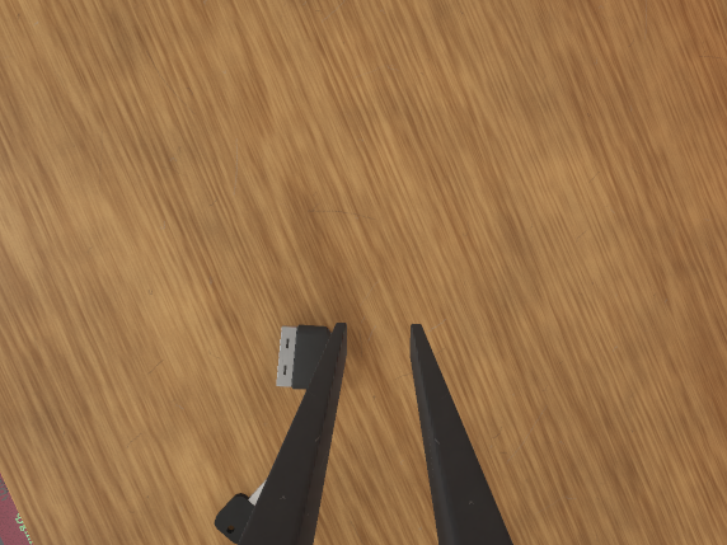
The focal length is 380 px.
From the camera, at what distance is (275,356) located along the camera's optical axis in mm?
206

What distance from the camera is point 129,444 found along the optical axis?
0.20m

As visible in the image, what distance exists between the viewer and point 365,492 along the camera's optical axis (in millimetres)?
212

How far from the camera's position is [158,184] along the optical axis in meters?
0.20

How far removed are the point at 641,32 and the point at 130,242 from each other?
13.06 inches

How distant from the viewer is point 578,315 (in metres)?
0.23

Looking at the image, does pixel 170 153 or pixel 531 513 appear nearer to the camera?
pixel 170 153

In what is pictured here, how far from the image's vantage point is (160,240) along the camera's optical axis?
19.8 cm

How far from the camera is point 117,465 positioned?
0.644 ft

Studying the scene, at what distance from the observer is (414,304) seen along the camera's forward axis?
21.5cm

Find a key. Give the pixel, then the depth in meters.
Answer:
[237,515], 0.201 meters

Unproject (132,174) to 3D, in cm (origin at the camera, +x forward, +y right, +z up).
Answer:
(19.6, -12.0, 5.1)

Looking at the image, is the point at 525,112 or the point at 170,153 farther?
the point at 525,112

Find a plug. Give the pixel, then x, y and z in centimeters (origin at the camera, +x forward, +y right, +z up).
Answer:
(300, 353), at (19.7, -3.2, -4.2)

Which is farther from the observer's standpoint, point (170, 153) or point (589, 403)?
point (589, 403)

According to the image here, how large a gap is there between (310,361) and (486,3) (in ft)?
0.77

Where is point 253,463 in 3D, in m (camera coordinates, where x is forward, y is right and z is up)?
(0.205, -0.058, -0.101)

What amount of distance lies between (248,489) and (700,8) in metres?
0.41

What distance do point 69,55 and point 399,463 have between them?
279mm
